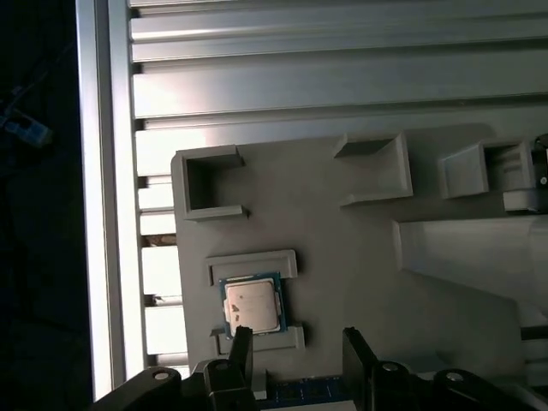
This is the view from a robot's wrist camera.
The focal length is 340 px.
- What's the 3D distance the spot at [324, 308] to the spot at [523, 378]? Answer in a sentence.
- I get 5.5 in.
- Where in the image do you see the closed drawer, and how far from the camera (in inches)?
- I don't see a closed drawer.
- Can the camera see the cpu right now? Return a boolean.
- True
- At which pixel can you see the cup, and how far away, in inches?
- I don't see any cup in this image.
